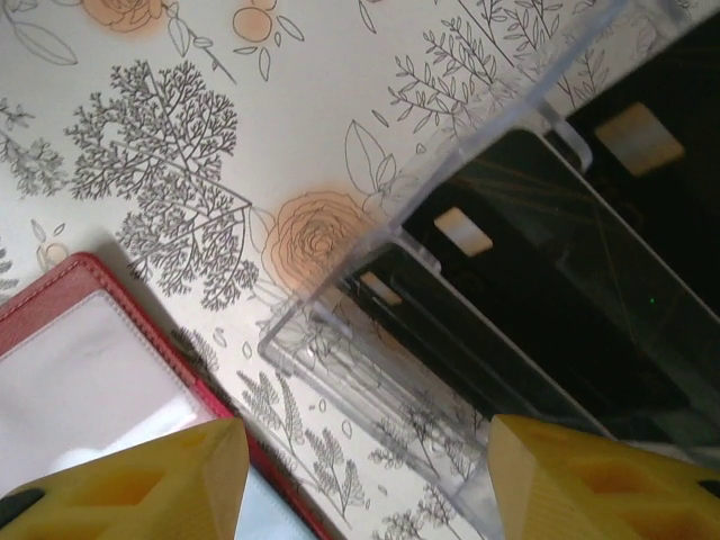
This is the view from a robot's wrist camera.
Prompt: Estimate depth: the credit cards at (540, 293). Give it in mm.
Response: 87 millimetres.

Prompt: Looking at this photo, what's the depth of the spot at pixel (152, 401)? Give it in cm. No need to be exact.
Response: 15 centimetres.

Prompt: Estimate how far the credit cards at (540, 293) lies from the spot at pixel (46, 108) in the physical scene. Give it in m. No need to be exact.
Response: 0.16 metres.

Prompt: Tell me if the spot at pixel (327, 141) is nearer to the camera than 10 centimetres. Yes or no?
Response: No.

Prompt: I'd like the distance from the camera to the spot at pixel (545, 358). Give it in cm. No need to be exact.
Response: 10 centimetres.

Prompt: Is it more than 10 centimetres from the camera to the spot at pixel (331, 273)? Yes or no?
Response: Yes.

